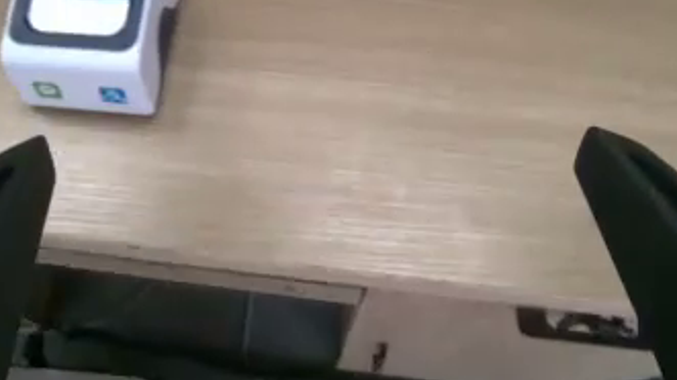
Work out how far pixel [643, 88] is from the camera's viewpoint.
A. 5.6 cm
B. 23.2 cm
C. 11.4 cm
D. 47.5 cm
D
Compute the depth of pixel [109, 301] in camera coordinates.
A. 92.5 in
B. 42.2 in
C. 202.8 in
B
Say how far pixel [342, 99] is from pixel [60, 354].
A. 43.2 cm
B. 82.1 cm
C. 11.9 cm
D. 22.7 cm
B
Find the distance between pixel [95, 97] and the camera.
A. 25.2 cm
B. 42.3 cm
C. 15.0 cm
B
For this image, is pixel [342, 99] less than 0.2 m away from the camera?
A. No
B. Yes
A
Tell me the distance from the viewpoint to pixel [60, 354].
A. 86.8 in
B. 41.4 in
B
